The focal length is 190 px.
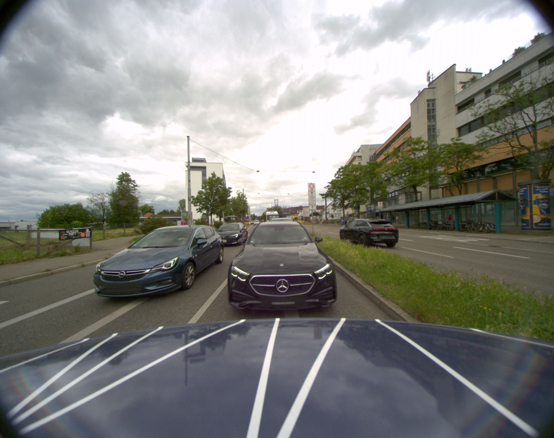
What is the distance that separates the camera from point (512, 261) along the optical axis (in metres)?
7.65

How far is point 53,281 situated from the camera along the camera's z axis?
237 inches

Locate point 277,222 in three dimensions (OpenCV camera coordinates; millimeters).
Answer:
(-53, 80, 12247)

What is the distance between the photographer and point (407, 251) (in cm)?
996

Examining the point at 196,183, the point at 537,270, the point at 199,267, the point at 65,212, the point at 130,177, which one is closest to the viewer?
the point at 199,267

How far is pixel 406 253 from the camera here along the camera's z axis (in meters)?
9.39

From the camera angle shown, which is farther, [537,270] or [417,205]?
[417,205]

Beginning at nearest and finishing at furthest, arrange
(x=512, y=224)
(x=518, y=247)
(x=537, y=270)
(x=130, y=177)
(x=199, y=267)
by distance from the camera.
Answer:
1. (x=199, y=267)
2. (x=537, y=270)
3. (x=518, y=247)
4. (x=512, y=224)
5. (x=130, y=177)

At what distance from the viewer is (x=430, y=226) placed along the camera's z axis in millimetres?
22940

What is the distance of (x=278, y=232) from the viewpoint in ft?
15.8

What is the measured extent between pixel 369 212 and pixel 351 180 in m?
27.9

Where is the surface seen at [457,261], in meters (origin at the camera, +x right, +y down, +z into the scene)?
(7.00, 1.56, 7.60)

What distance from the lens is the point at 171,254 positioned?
447 centimetres

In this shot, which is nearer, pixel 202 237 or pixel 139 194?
pixel 202 237

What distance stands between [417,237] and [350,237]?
403 inches

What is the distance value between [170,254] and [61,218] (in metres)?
49.6

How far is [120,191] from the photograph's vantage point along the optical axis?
4632 cm

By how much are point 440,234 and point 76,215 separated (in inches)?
2305

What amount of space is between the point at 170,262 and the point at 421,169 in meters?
31.8

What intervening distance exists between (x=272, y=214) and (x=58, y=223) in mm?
40585

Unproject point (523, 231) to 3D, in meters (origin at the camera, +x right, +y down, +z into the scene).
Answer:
(19.47, 0.84, 15.41)

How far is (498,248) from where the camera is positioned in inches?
447

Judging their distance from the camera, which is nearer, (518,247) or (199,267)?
(199,267)
